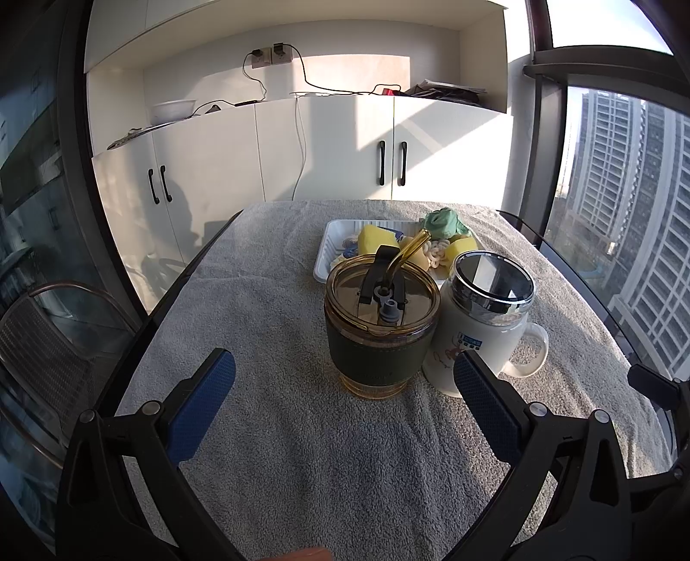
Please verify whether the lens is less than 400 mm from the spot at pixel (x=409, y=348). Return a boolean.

True

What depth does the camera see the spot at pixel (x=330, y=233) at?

About 463 mm

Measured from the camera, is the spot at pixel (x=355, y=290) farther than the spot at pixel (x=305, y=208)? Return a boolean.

False

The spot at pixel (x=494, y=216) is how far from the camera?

About 601 mm

